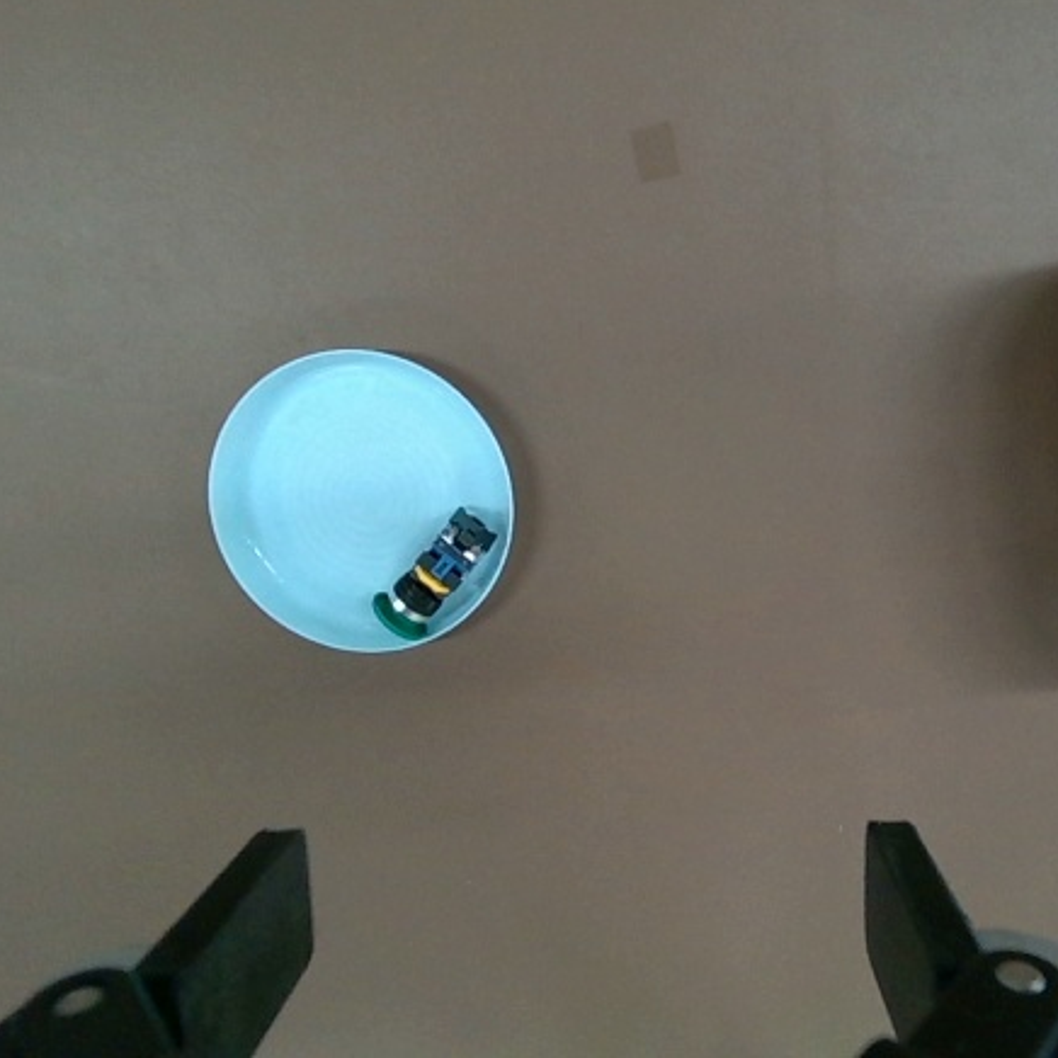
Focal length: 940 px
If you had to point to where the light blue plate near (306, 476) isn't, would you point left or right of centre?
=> right
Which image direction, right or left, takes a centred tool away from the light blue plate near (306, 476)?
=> right
